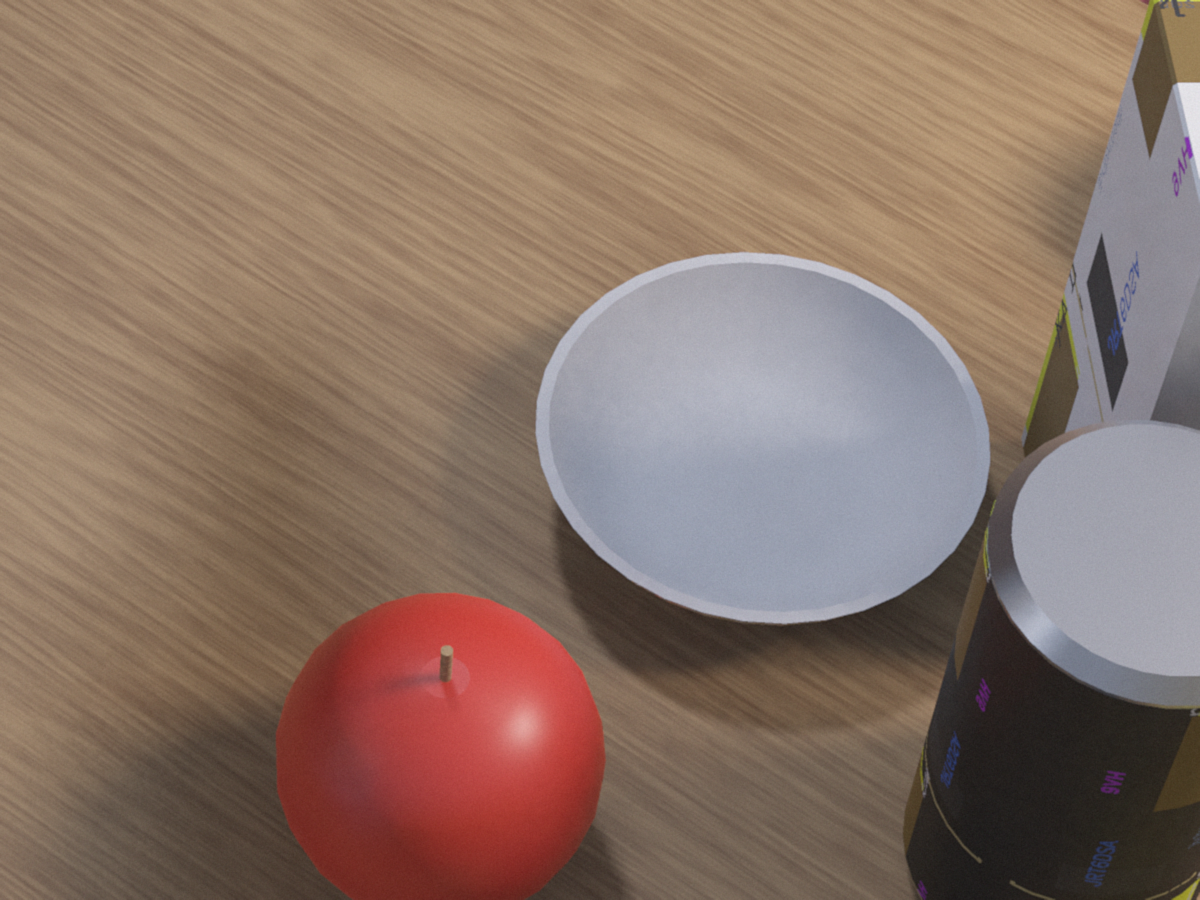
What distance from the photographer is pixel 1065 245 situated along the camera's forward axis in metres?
0.84

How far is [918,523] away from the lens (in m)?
0.78

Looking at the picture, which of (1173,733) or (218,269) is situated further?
(218,269)

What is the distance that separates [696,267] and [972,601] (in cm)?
16.6

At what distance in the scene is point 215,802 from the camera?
733 mm

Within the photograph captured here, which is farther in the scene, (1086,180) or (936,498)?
(1086,180)

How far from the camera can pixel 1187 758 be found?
642 millimetres

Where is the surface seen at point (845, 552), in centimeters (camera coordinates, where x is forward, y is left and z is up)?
(77.7, -5.7, -2.4)

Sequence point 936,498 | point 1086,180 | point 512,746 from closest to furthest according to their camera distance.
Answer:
1. point 512,746
2. point 936,498
3. point 1086,180

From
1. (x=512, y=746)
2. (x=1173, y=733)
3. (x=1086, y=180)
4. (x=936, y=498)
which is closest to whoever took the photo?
(x=1173, y=733)

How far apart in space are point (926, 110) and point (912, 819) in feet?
0.72

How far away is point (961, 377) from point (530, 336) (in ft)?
0.35

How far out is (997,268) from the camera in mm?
836

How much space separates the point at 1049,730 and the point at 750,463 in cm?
16.3

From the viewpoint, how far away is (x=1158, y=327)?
26.74 inches

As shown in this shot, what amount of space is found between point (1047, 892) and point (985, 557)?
8.4 cm

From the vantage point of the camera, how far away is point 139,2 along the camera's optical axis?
0.87m

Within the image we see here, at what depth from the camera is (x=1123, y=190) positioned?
70.5cm

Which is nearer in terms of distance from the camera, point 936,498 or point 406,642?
point 406,642

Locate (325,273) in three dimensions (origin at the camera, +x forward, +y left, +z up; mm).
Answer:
(820, 67, 43)

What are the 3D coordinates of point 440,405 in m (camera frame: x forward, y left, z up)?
(0.799, 0.038, 0.011)

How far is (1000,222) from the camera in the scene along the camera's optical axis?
33.25 inches

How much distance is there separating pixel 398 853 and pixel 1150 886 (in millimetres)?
154
